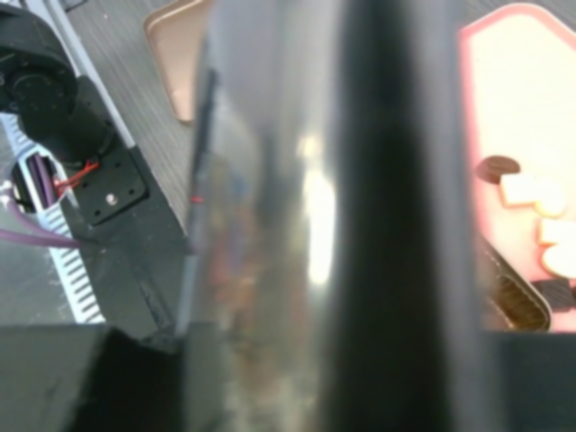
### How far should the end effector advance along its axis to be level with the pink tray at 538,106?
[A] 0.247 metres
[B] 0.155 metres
A

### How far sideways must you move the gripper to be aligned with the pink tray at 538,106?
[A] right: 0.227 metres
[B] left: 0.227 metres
A

